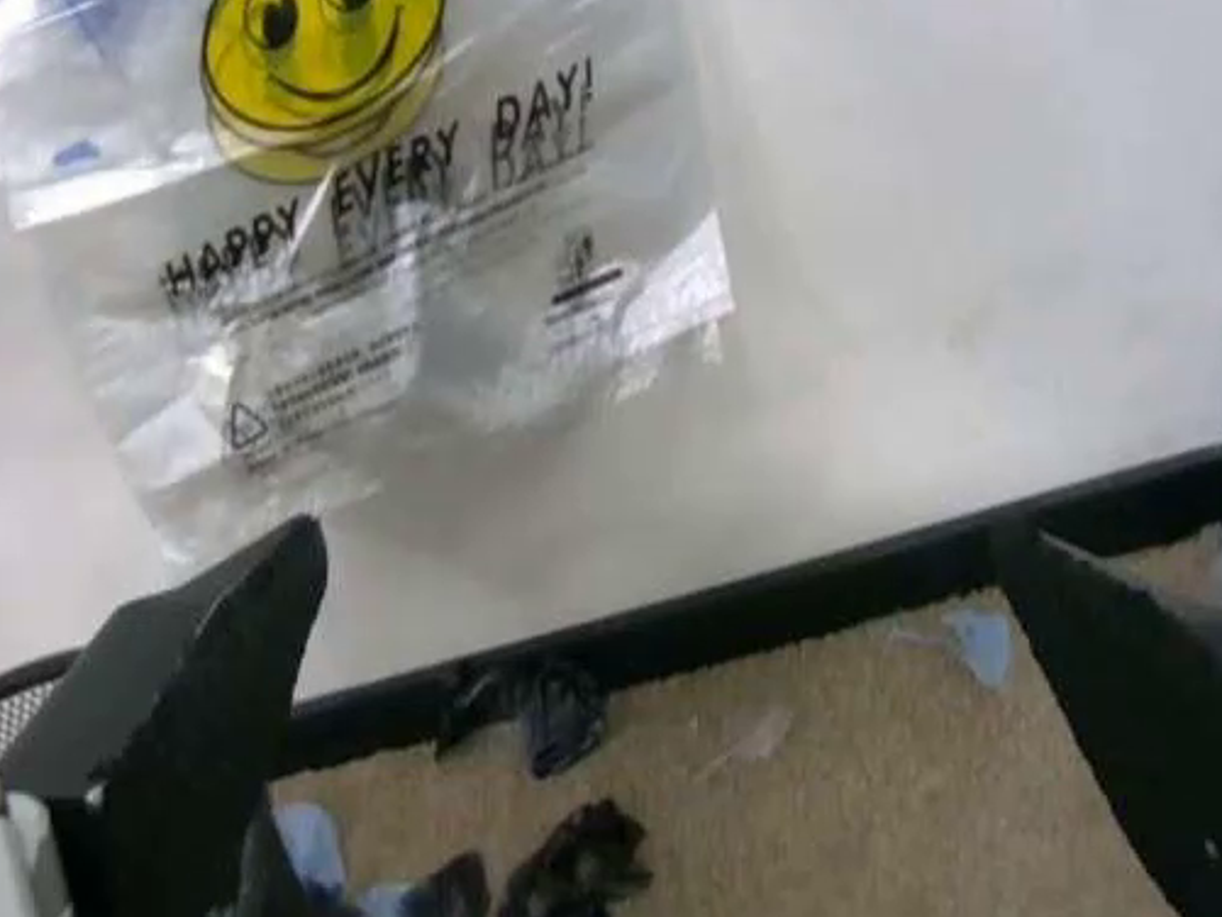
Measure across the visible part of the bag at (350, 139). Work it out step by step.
True span ~ 31.5 cm
Endpoints: (45, 261), (680, 9)
Span in pixels = sqrt((680 - 45)**2 + (261 - 9)**2) = 683 px
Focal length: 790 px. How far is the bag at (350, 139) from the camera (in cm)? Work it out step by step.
Distance = focal length * true span / span in pixels = 790 * 31.5 / 683 = 36.4 cm
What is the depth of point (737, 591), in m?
0.549
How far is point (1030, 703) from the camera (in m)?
0.490
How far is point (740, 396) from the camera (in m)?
0.487
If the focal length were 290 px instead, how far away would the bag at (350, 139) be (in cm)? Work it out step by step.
Distance = focal length * true span / span in pixels = 290 * 31.5 / 683 = 13.4 cm
